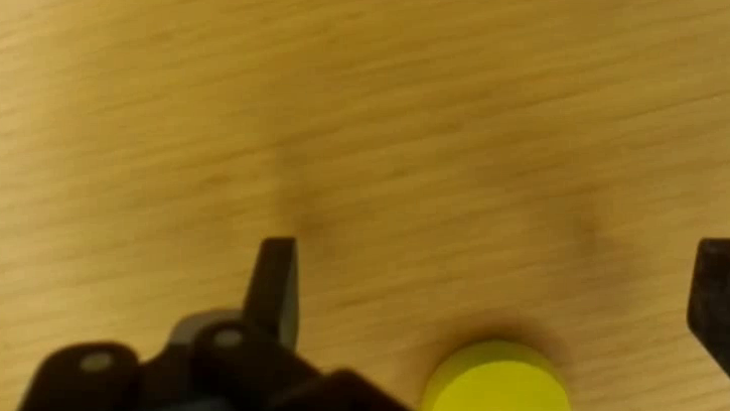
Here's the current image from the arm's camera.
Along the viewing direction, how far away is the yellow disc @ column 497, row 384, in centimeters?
About 17.9 centimeters.
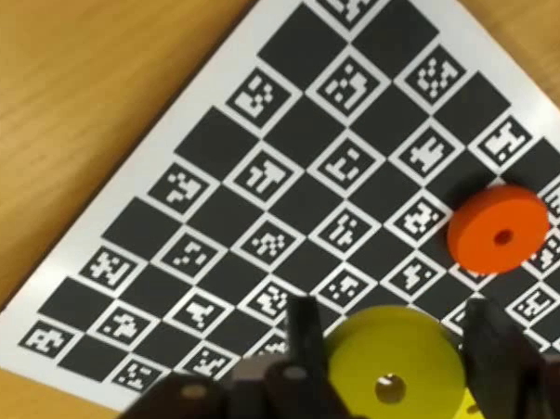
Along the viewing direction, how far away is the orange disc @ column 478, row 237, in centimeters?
About 24.7 centimeters.
